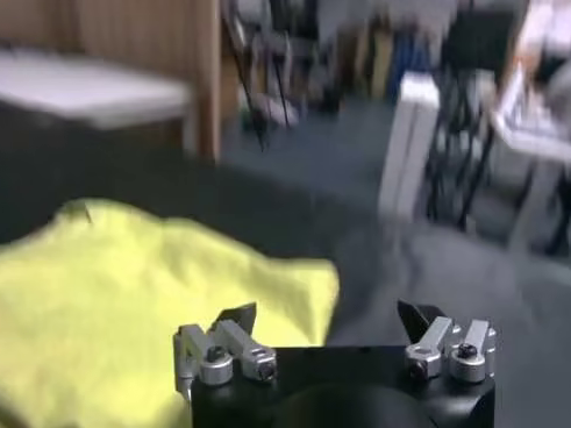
distance between the surface at 198,21 and the surface at 412,57: 6.3 m
the surface at 513,186 camera depth: 3.1 m
distance camera to the surface at 511,116: 1.5 m
